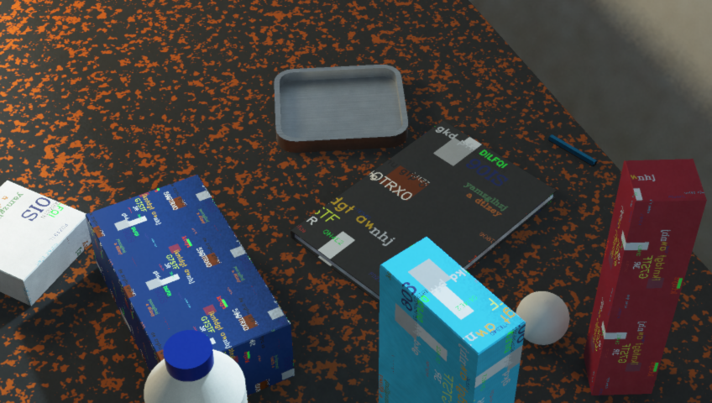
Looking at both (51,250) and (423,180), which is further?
(423,180)

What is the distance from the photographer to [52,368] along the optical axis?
89.0cm

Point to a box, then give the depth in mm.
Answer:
(642, 274), 773 mm

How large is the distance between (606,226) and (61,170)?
46.6 centimetres

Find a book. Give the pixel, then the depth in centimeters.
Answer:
(422, 202), 99.4 centimeters

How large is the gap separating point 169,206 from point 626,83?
707 millimetres

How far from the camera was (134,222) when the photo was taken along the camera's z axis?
90.7cm

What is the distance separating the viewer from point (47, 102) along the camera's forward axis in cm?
110.0

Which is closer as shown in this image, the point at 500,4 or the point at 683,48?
the point at 683,48

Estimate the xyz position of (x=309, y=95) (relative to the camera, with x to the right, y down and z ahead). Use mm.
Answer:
(-43, -97, 1100)

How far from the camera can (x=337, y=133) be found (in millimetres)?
1064

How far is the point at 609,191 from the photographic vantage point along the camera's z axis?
101.5cm

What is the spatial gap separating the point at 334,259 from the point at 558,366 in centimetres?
19.4

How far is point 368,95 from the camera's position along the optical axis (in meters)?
1.10

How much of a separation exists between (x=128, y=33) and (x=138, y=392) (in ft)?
1.41

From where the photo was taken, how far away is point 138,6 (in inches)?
47.36

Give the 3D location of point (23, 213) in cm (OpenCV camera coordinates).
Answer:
(-26.5, 1.0, 95.9)

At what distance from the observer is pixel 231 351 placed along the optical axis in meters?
0.83

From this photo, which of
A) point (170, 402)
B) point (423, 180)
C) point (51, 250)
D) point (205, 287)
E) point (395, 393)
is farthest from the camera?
point (423, 180)
